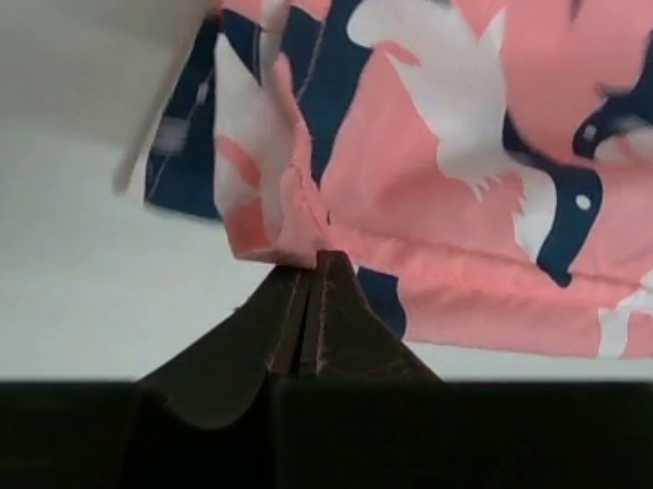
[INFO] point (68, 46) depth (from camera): 23.0 centimetres
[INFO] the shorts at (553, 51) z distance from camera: 27.6 centimetres
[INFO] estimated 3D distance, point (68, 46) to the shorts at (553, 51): 18.1 centimetres
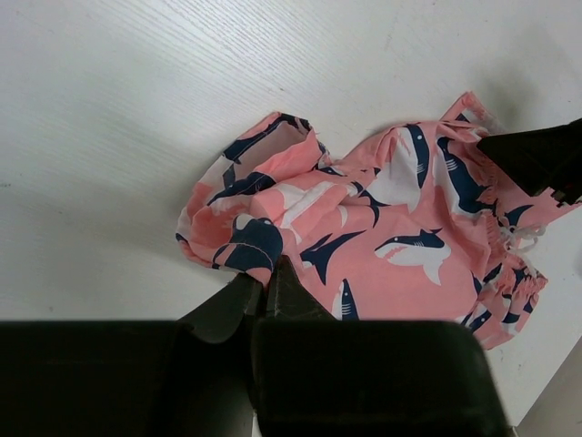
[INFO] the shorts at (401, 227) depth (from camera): 36.5 centimetres
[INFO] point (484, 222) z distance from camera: 40.0 centimetres
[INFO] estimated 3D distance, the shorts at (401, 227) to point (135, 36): 28.7 centimetres
